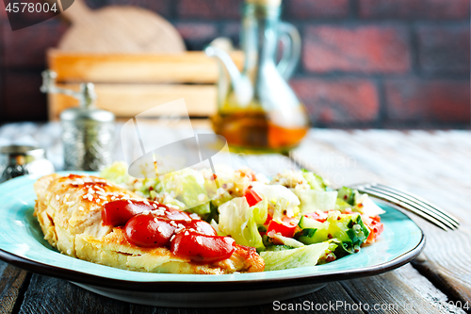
Which is further into the scene, the metal fork or the wooden crate? Tell me briefly.
Answer: The wooden crate is deeper.
Could you estimate how far the spot at pixel <203, 101> is from the camera? In centimetres, please. Tell me briefly.
Answer: 105.8 cm or so.
Find the real distance, not the image one, between the wooden crate at <138, 81> and the metal fork at <410, 204>. In centimetres, please. Tell me briefly.
Answer: About 66.1 cm.
